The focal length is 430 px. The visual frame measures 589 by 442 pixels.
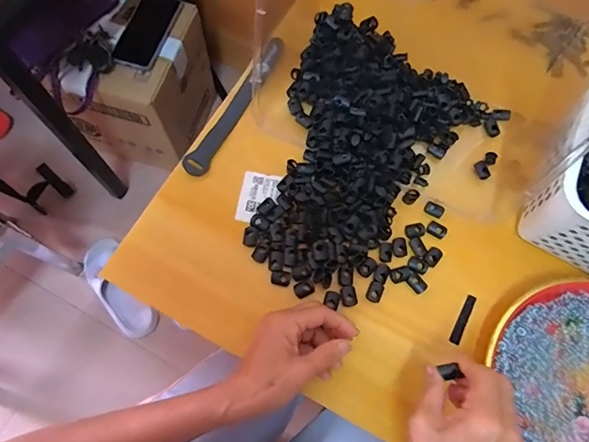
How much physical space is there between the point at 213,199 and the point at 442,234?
0.25 m

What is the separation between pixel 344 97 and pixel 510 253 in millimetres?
254

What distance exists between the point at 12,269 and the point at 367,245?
79.8 cm

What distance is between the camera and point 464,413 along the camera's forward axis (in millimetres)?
306

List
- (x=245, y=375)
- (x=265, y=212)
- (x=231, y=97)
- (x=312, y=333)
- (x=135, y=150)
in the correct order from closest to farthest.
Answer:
(x=245, y=375)
(x=312, y=333)
(x=265, y=212)
(x=231, y=97)
(x=135, y=150)

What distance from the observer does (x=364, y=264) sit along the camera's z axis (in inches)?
17.53

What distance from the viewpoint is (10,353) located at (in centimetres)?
87.7

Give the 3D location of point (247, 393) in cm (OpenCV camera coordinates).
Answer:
(-3.8, 14.0, 34.7)

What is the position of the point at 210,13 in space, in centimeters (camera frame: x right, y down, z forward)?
(-19.0, -47.3, 97.3)

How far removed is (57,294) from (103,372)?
19.5 cm

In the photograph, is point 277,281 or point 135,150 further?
point 135,150

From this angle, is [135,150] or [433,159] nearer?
[433,159]

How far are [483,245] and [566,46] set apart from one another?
0.30m

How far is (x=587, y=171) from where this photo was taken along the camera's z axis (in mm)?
413

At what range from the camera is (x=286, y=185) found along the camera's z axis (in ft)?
1.53

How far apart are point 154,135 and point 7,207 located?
414 mm

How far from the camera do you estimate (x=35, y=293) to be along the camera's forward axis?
0.91 metres

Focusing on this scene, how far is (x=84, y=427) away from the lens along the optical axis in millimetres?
336

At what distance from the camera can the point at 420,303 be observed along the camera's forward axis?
1.433 ft

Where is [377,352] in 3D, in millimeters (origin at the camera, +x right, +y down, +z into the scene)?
(83, 130, 423)

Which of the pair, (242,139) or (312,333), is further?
(242,139)

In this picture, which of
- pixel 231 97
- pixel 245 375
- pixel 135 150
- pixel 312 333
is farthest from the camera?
pixel 135 150

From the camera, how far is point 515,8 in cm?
57.6
